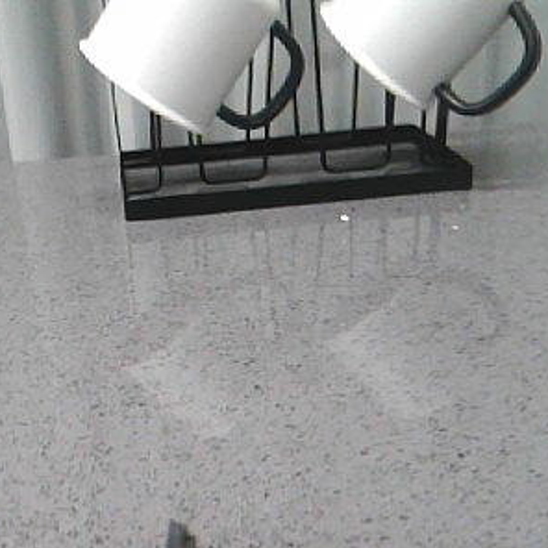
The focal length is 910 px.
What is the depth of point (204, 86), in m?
0.52
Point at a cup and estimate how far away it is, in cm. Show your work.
Position in the image: (411, 45)
Endpoints: (354, 58), (539, 58)
Apparent size = 539 - 354 = 185 px
Real size ≈ 10.2 cm
Distance = focal length × real size / apparent size = 910 × 10.2 / 185 = 50.2 cm
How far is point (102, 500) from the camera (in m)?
0.31
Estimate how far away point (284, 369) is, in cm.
39.0
